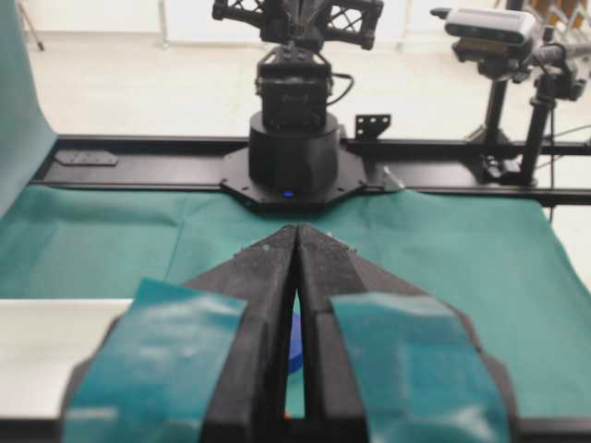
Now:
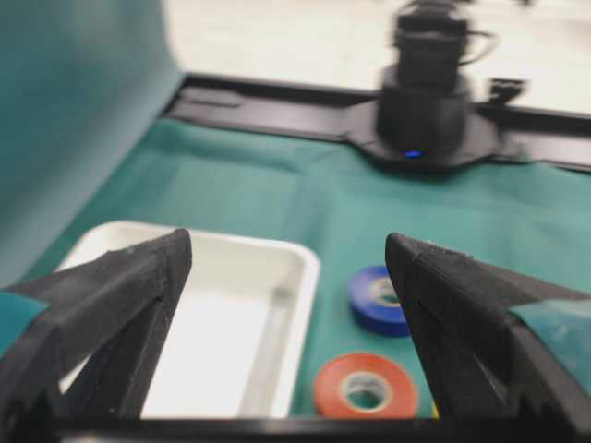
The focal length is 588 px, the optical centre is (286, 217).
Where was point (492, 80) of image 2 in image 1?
[356, 117]
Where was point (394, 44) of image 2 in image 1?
[257, 92]
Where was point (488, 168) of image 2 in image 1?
[361, 200]
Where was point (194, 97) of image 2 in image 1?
[68, 160]
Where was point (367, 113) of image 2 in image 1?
[242, 159]
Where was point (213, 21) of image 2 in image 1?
[96, 81]
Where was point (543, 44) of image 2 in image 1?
[415, 77]
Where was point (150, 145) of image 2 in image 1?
[20, 215]
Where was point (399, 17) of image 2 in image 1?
[260, 67]
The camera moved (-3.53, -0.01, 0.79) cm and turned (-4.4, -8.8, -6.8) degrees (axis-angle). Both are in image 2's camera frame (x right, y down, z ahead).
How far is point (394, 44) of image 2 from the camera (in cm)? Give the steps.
In image 1: (257, 92)
Lens distortion: small
With the camera's turn undone = (257, 92) rotated by (4.4, 8.8, 6.8) degrees = (366, 46)
Disparity in x = 366 - 394 = -28 px
Pixels from centre = 366 - 286 = 80 px
Depth = (focal length × move right - pixels from centre × move ahead) / disparity = (588 × (-3.53) - 80 × 0.79) / (-28) = (-2075.64 - 63.2) / (-28) = -2138.84 / (-28) = 76.4 cm
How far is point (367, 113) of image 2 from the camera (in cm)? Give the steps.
In image 1: (242, 159)
Lens distortion: small
With the camera's turn undone = (242, 159) rotated by (4.4, 8.8, 6.8) degrees = (342, 113)
Disparity in x = 342 - 367 = -25 px
Pixels from centre = 342 - 286 = 56 px
Depth = (focal length × move right - pixels from centre × move ahead) / disparity = (588 × (-3.53) - 56 × 0.79) / (-25) = (-2075.64 - 44.24) / (-25) = -2119.88 / (-25) = 84.8 cm
